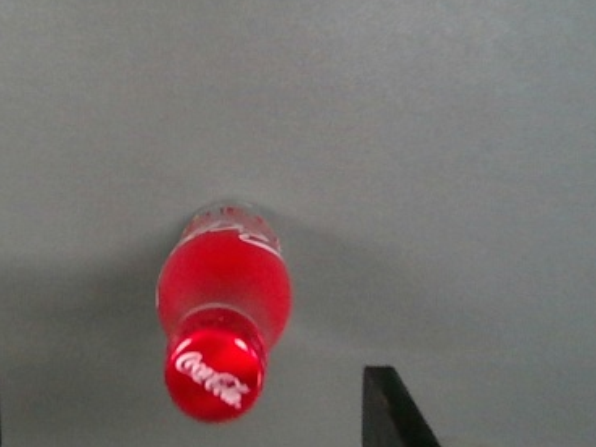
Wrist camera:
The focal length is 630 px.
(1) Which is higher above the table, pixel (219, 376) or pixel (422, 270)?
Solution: Pixel (219, 376)
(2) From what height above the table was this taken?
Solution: Roughly 13.5 inches
